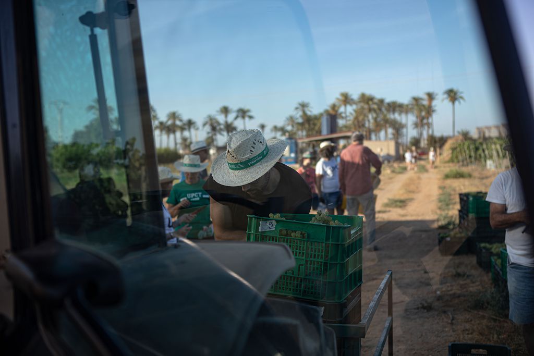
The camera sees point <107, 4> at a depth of 2.36 m.
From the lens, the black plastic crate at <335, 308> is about 2.91 m away.
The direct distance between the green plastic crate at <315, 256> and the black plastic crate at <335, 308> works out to 0.26 m.
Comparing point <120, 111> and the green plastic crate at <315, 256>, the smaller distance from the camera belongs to point <120, 111>.
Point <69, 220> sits 2.29 m from the camera.
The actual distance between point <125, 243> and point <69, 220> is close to 0.21 m.
